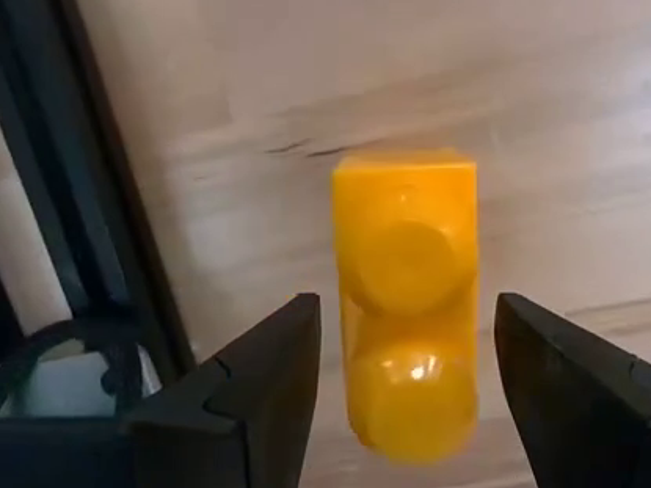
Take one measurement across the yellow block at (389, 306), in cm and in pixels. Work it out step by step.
True span ≈ 2.8 cm
Edge pixels: (341, 308), (477, 305)
Span in the image = √((477 - 341)² + (308 - 305)²) = 136 px
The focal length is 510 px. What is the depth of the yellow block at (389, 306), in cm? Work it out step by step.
Distance = focal length × true span / span in the image = 510 × 2.8 / 136 = 10.5 cm
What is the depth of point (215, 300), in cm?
16.1
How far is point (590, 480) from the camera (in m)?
0.071
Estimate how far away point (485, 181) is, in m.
0.147
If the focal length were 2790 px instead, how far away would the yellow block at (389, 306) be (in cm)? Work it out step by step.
Distance = focal length × true span / span in the image = 2790 × 2.8 / 136 = 57.4 cm
